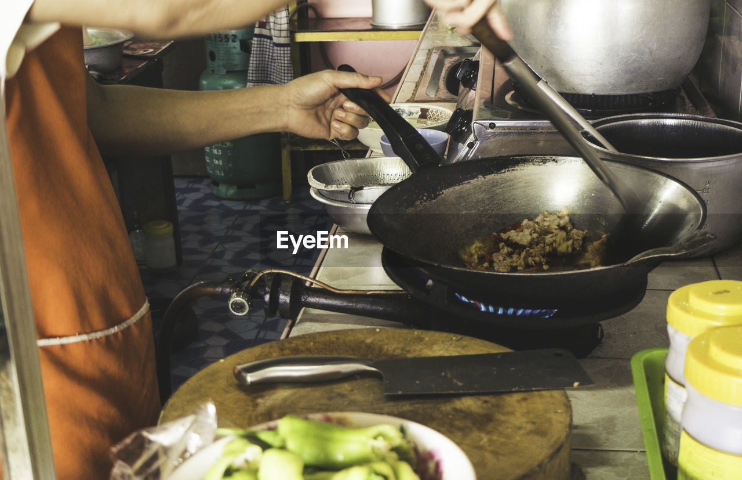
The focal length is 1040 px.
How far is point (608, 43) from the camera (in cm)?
127.8
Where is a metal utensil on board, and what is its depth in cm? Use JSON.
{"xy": [429, 372], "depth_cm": 90.4}
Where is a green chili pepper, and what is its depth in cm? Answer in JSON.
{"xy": [338, 442], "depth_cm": 74.1}
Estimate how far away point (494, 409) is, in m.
0.873
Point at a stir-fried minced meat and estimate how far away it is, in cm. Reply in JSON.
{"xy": [532, 246], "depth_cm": 109.6}
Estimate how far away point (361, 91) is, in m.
1.215
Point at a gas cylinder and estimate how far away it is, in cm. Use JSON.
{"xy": [243, 152], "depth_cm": 339.4}
